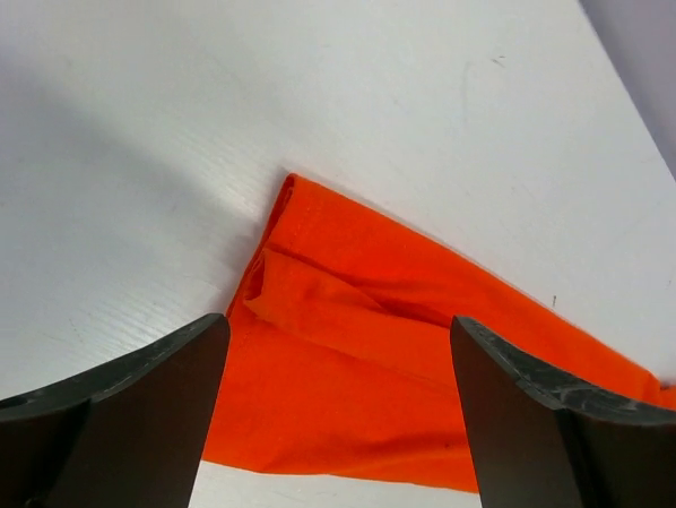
Would a 3 cm advance of the TCP along its approach vector fall short of the cloth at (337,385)? yes
